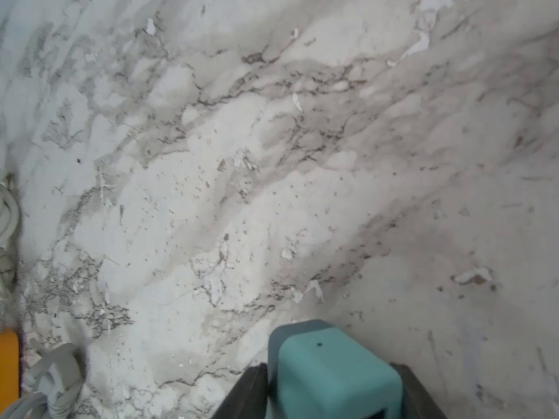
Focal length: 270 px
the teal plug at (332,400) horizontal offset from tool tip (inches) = 0.1 to the right
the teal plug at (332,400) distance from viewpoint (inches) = 2.6
